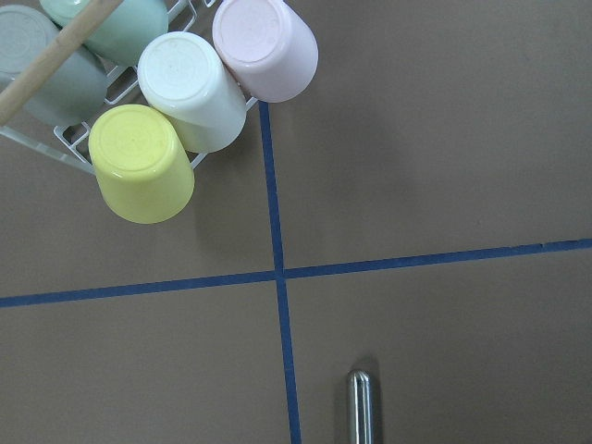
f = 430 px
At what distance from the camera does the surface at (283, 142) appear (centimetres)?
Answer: approx. 44.4 centimetres
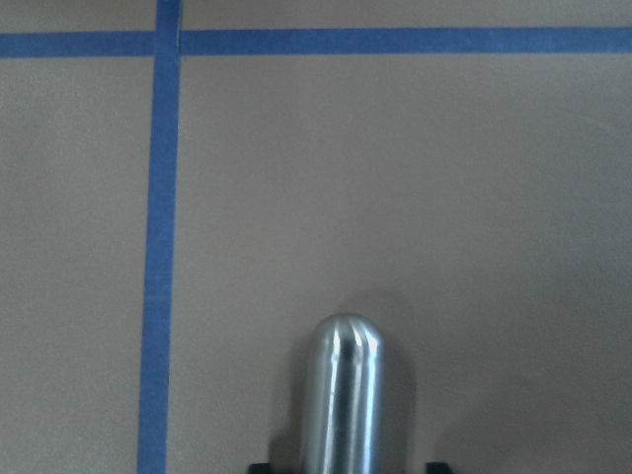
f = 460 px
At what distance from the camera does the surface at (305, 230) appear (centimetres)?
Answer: approx. 15.9 centimetres
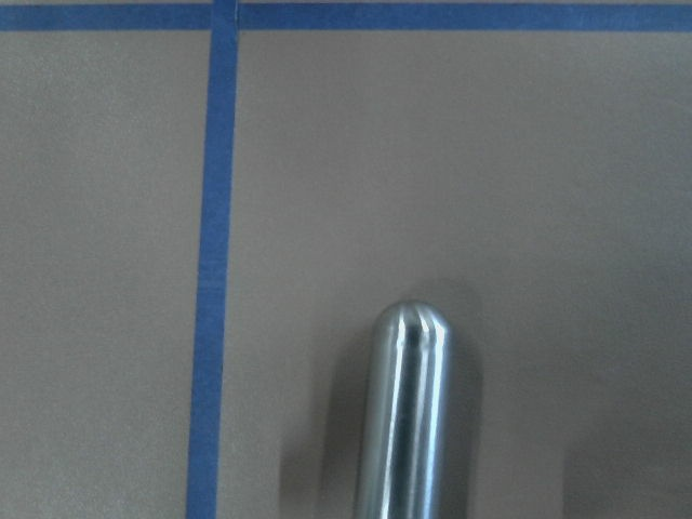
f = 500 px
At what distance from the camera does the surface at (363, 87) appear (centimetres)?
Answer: approx. 16.9 centimetres
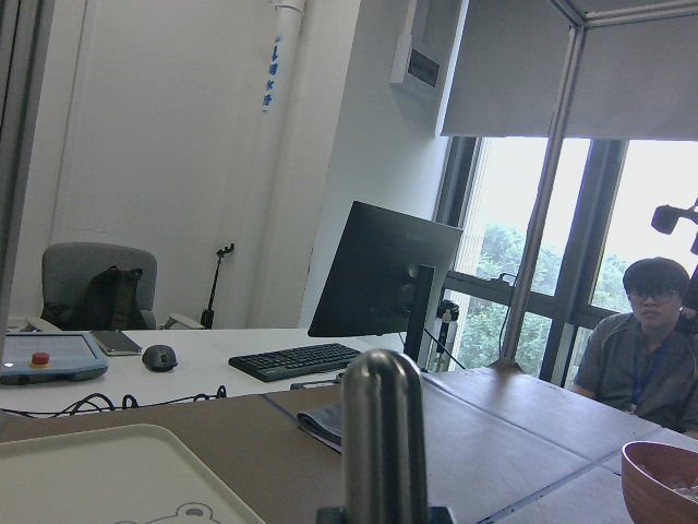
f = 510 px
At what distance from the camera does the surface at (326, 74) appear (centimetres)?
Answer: approx. 248.9 centimetres
